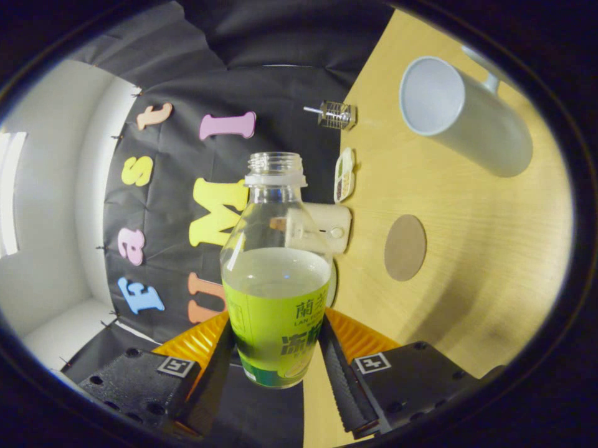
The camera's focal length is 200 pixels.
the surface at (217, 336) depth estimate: 8.4 cm.
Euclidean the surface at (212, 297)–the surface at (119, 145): 121.7 cm.
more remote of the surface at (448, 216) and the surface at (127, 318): The surface at (127, 318).
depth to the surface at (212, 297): 81.7 cm.
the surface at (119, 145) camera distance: 76.4 cm.
